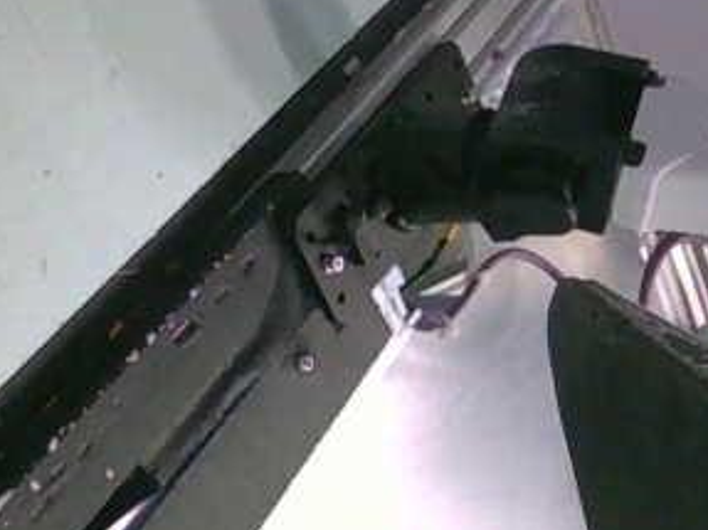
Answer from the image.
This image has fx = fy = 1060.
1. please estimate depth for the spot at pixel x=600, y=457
0.130 m
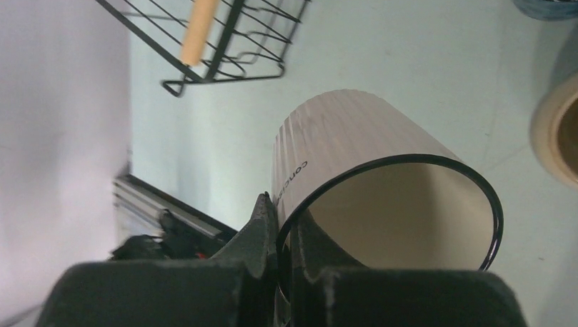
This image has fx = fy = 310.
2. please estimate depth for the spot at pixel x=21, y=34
0.556 m
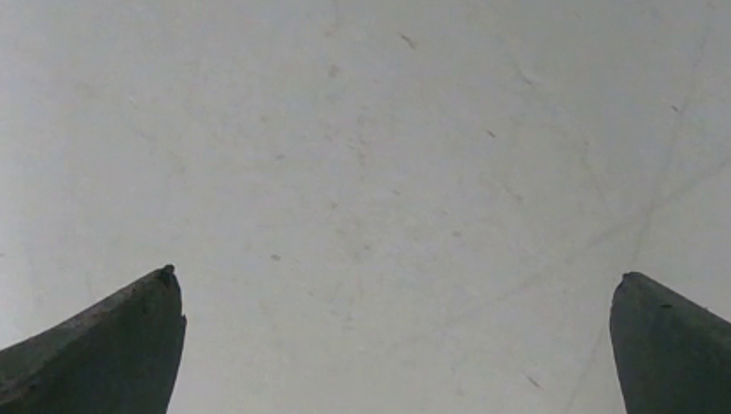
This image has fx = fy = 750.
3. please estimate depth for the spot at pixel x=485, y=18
0.316 m
